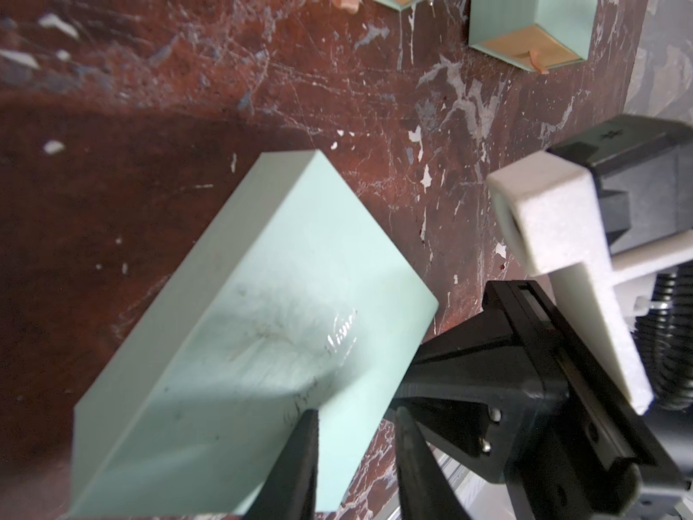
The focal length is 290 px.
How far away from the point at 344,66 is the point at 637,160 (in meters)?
0.10

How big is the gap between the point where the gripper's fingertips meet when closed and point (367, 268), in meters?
0.05

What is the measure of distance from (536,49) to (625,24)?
34.6cm

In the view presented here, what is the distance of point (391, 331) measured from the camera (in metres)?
0.12

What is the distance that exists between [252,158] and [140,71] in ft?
0.12

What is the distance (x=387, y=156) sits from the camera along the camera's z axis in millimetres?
143

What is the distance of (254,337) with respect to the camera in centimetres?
7.8

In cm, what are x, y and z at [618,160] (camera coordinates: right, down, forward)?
(7.3, -2.5, 7.5)

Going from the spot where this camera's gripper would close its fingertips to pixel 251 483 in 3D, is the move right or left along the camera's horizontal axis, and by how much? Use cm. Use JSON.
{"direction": "left", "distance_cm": 3.1}

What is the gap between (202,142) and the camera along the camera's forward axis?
92 mm

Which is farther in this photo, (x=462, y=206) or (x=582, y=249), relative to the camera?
(x=462, y=206)

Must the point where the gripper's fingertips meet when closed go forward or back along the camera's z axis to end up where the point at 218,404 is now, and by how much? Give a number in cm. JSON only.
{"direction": "back", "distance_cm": 2.0}

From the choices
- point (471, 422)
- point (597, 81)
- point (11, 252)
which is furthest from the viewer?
point (597, 81)

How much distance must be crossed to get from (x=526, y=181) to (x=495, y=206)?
1.5cm

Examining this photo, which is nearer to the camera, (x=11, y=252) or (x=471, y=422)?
(x=11, y=252)

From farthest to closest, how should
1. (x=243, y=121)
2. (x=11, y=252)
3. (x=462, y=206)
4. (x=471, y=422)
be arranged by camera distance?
(x=462, y=206), (x=471, y=422), (x=243, y=121), (x=11, y=252)

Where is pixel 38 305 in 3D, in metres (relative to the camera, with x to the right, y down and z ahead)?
(-0.079, 0.011, 0.077)

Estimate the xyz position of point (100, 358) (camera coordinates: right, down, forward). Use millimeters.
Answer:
(-72, 27, 88)

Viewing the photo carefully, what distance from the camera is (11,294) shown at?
0.07 m

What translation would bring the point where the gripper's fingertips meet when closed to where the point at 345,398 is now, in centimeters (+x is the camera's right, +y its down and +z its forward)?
(-0.4, -0.3, 1.0)

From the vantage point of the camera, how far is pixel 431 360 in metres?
0.14

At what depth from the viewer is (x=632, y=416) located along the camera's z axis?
0.10 m

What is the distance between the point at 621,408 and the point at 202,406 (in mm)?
134

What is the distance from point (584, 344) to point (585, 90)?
33.3 cm

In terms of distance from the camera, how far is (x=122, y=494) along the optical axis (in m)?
0.07

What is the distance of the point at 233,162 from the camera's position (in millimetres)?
99

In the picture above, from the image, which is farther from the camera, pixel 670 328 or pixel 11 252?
pixel 670 328
